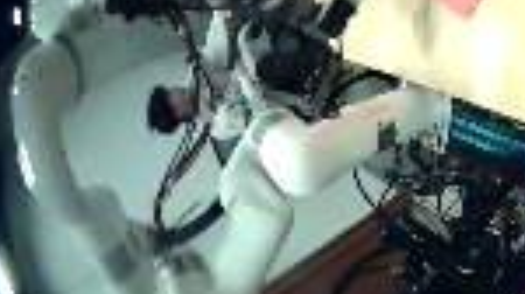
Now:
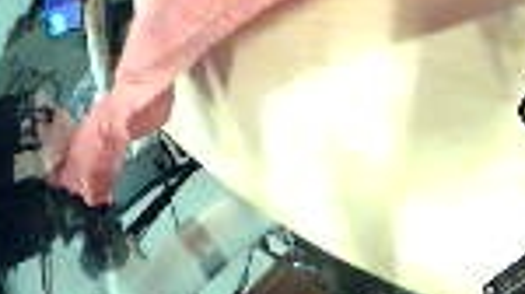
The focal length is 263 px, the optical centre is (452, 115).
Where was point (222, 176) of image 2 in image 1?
[403, 69]
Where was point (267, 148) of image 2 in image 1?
[487, 20]
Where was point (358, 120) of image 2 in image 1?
out of view
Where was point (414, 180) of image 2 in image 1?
out of view
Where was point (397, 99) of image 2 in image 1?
out of view
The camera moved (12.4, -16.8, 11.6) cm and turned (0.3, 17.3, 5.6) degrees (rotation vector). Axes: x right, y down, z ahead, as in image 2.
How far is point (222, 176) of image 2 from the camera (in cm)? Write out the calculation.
In image 1: (403, 69)
Lens distortion: too large to triangulate
Estimated depth ≈ 33.0 cm
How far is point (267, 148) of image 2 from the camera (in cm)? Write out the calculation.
In image 1: (487, 20)
Lens distortion: too large to triangulate
Estimated depth ≈ 24.4 cm
